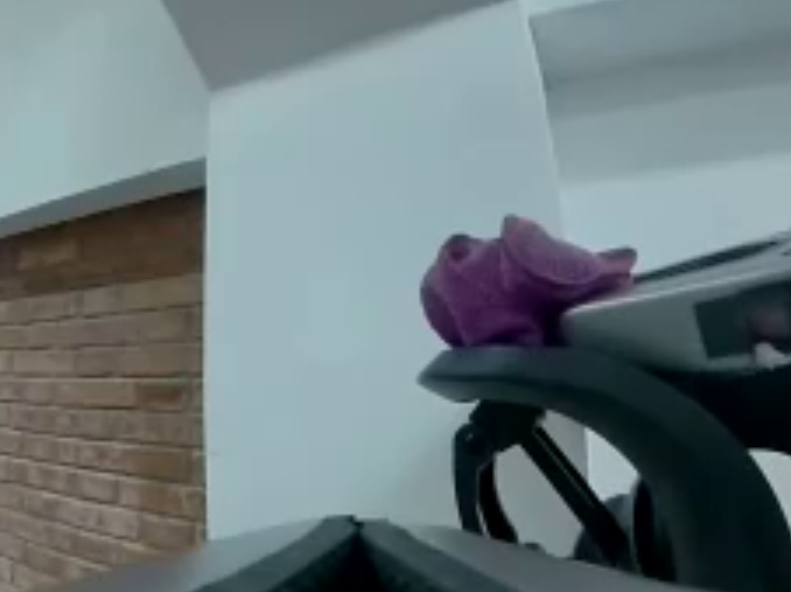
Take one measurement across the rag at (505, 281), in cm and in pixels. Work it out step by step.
Physical size ≈ 7.8 cm
Opposite edges: (425, 281), (631, 281)
Apparent size = 631 − 425 = 206 px
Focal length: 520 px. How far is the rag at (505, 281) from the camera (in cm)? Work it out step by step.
Depth = focal length × physical size / apparent size = 520 × 7.8 / 206 = 19.7 cm
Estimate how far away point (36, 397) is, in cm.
99.7
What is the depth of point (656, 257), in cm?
57.2
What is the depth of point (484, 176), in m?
0.49
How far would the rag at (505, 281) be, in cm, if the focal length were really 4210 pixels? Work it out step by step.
Depth = focal length × physical size / apparent size = 4210 × 7.8 / 206 = 159.4 cm
